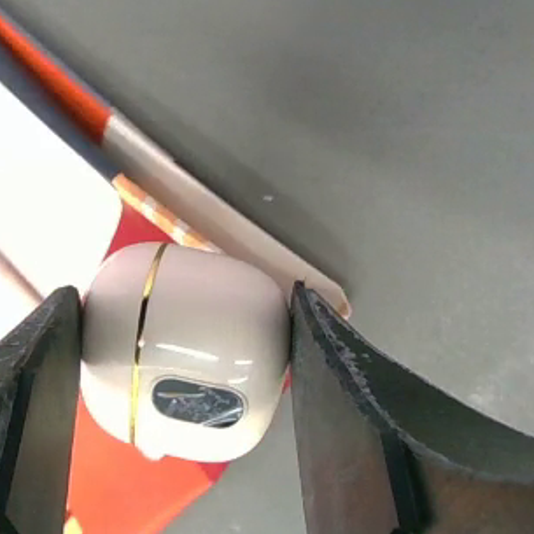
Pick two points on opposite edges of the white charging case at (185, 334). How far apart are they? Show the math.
Physical size: about 4.5 cm
Opposite edges: (177, 456), (192, 250)
Apparent size = sqrt((192 - 177)^2 + (456 - 250)^2) = 207 px
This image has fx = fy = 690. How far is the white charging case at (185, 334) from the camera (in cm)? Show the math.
Depth = focal length * physical size / apparent size = 690 * 4.5 / 207 = 15.0 cm
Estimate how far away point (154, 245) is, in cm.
15.2
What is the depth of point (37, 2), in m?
0.237
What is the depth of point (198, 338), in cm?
13.7
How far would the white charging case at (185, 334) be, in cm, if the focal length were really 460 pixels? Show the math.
Depth = focal length * physical size / apparent size = 460 * 4.5 / 207 = 10.0 cm
